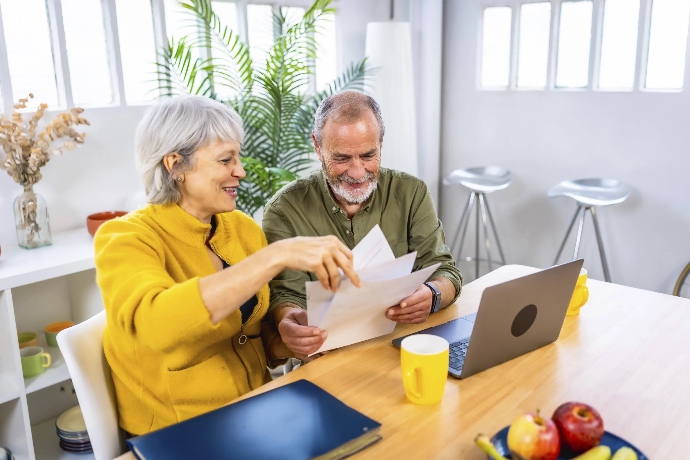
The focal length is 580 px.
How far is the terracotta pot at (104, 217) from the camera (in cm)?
256.4
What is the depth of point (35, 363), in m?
2.23
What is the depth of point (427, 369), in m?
1.08
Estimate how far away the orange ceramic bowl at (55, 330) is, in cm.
246.5
